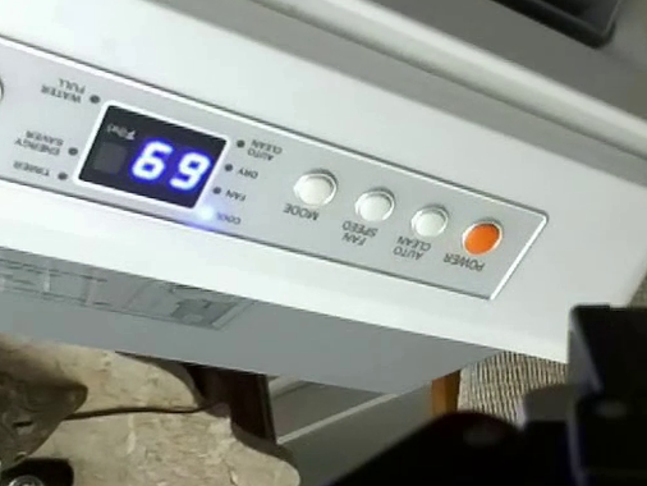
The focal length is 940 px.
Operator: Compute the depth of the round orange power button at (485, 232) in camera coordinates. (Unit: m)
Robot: 0.379 meters
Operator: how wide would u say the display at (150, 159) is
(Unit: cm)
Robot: 3.8 centimeters
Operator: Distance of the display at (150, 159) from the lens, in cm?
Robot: 30.7 centimeters
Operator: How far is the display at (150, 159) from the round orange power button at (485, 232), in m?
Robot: 0.135 meters
